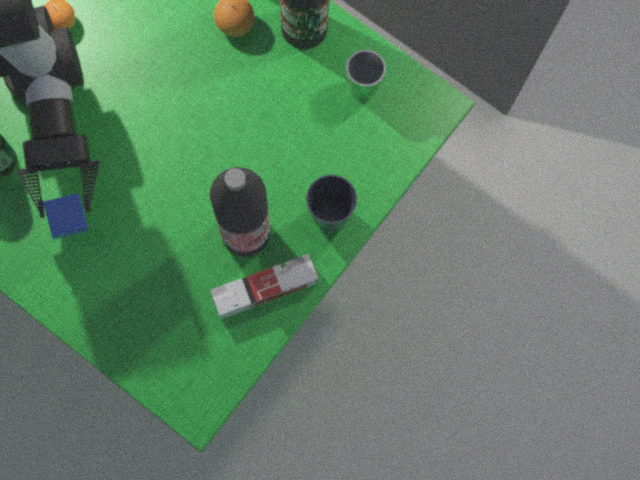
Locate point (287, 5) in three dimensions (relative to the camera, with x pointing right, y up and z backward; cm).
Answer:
(-5.6, 40.6, -167.9)

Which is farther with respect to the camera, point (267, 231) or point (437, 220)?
point (437, 220)

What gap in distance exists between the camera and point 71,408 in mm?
2373

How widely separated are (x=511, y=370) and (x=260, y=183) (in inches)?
45.80

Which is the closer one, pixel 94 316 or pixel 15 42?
pixel 15 42

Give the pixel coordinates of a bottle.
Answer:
(241,211)

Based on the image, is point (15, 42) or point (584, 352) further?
point (584, 352)

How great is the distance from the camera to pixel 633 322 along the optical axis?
2457 millimetres

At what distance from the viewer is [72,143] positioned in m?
1.62

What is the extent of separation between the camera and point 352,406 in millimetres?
2388

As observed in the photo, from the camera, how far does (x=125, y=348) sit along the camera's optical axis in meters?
1.67

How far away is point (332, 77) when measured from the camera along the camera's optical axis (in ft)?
5.92

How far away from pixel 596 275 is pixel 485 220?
315mm

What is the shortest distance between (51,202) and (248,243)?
331 millimetres

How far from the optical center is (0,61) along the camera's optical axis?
5.307ft

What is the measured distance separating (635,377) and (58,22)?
1604 mm

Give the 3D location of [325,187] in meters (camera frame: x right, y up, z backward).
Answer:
(0.010, 0.091, -1.689)

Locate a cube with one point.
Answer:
(65, 216)

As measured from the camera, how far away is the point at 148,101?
1785mm
